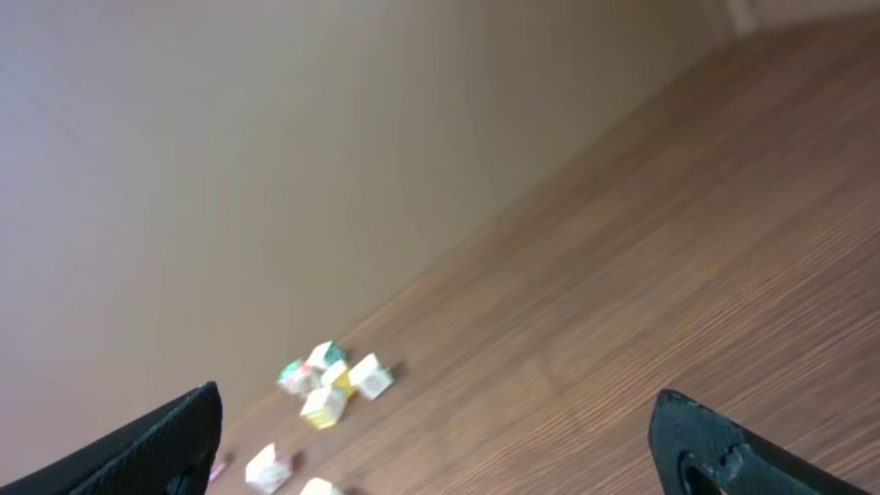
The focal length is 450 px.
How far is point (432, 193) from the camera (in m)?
0.621
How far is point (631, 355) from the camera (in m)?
0.311
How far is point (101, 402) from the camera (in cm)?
62.8
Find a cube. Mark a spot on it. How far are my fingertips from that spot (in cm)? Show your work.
Where the fingertips would meet: at (434, 410), depth ≈ 9.5 cm
Cube: at (371, 377), depth ≈ 46.8 cm
Ahead = object depth − fingertip depth = 46.8 − 9.5 = 37.3 cm
Right of the fingertips ≈ -6.7 cm
Down from the fingertips ≈ 10.2 cm
Total distance = √(ahead² + right² + down²) = √(37.3² + (-6.7)² + 10.2²) = 39.2 cm
